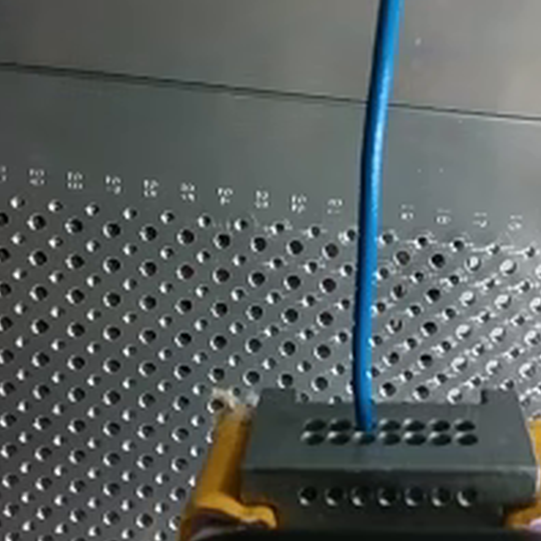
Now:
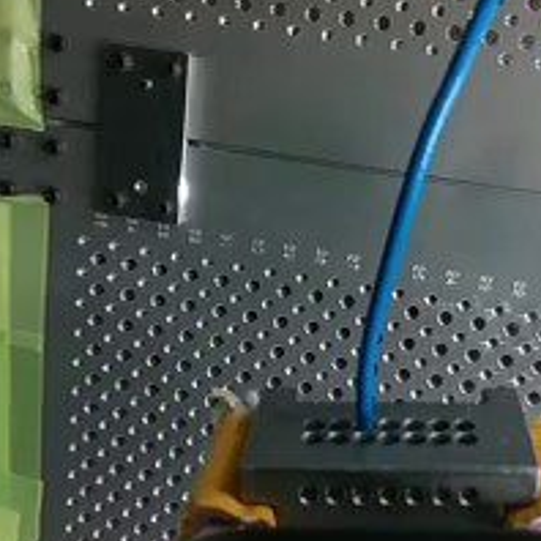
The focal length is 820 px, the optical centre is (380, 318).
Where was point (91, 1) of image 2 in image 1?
out of view
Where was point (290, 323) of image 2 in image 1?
[50, 259]
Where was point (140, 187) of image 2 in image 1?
out of view
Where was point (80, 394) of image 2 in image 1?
out of view
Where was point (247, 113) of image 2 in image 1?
out of view
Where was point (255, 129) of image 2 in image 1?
out of view
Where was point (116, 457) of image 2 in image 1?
out of view
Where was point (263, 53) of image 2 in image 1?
out of view
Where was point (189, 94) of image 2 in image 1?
out of view
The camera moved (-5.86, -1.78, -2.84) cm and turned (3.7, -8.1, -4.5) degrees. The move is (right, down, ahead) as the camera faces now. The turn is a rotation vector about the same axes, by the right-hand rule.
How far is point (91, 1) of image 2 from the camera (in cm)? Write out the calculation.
In image 1: out of view, so can't triangulate
Depth by eye: about 47.5 cm
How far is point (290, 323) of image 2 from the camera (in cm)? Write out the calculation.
In image 1: (50, 259)
Lens distortion: small
Corrected for the turn = (50, 259) rotated by (-3.7, 8.1, 4.5) degrees = (182, 293)
Parallax in x = 182 - 290 = -108 px
Pixels from centre = 182 - 380 = -198 px
Depth = (focal length * move right - pixels from centre * move ahead) / parallax = (820 * (-5.86) - (-198) * (-2.84)) / (-108) = (-4805.2 - 562.32) / (-108) = -5367.52 / (-108) = 49.7 cm
